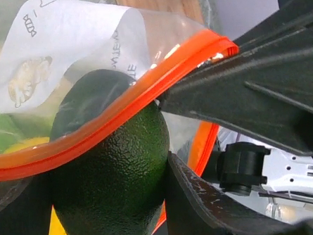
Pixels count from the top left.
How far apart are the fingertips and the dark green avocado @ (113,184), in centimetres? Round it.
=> 3
